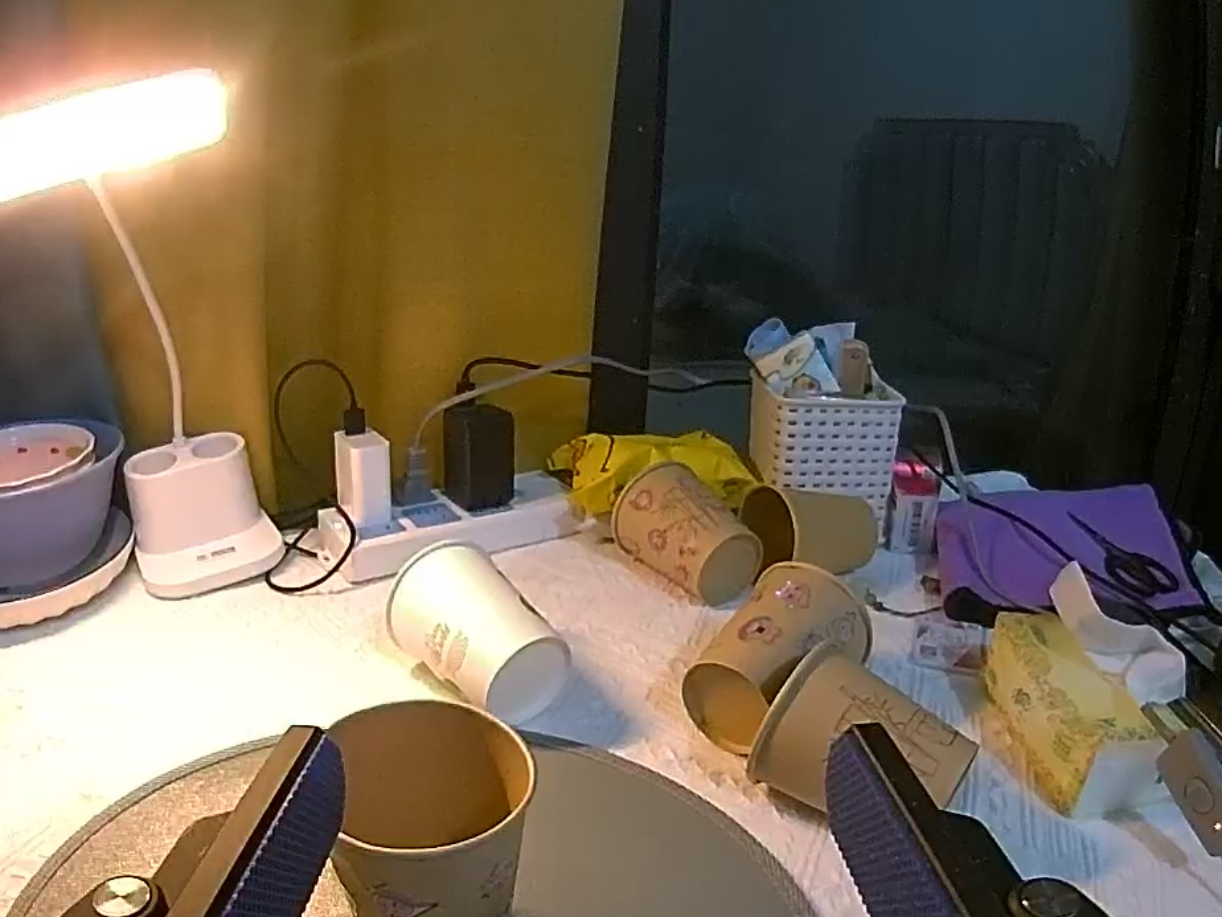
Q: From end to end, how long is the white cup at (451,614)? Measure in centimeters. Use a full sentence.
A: Lengthwise, the white cup at (451,614) comes in at around 10.1 centimetres.
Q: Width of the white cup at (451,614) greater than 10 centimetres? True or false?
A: false
